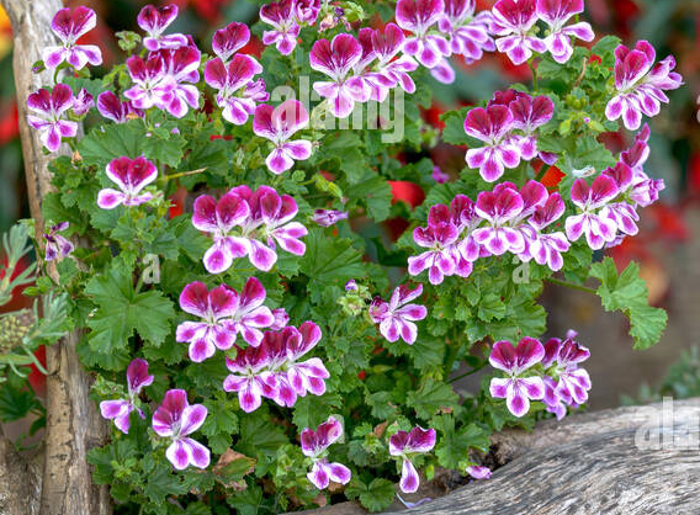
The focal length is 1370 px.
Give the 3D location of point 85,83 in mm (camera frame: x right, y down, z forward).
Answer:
(-259, -171, 1334)

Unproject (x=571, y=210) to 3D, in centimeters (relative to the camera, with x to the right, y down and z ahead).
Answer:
(23, -5, 141)

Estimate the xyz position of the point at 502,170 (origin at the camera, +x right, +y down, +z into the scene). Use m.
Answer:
(0.15, -0.09, 1.34)

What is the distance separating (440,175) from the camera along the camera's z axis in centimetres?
155

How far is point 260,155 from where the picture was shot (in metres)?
1.33

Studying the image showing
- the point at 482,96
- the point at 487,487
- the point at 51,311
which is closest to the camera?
the point at 51,311

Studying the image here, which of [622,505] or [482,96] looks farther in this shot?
[482,96]

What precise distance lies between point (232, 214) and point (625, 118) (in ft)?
1.32

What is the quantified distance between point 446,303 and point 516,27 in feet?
0.94

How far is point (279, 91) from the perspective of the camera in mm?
1362

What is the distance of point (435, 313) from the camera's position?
4.57ft

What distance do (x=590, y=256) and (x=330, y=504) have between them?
1.33 ft

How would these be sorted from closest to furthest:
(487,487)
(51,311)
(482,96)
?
(51,311), (487,487), (482,96)

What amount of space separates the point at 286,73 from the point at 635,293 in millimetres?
413

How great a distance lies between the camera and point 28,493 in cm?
148

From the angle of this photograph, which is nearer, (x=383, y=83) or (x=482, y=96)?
(x=383, y=83)

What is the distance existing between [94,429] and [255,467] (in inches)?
7.0

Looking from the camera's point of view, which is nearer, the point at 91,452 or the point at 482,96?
the point at 91,452

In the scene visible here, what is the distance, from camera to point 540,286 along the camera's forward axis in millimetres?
1391

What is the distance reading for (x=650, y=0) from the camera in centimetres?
249

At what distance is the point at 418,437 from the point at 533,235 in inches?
10.8

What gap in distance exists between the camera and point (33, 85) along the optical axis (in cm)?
151

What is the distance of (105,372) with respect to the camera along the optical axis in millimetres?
1408
